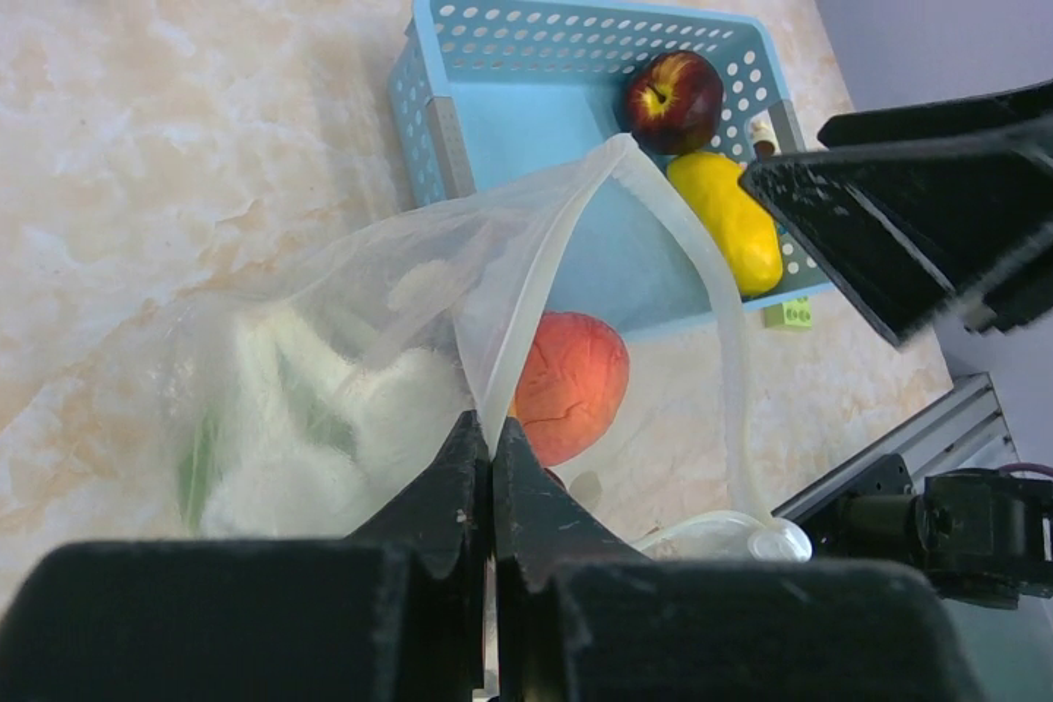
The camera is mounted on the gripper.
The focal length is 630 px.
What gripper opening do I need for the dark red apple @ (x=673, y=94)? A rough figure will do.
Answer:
0.07 m
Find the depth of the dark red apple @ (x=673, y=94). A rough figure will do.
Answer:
0.44 m
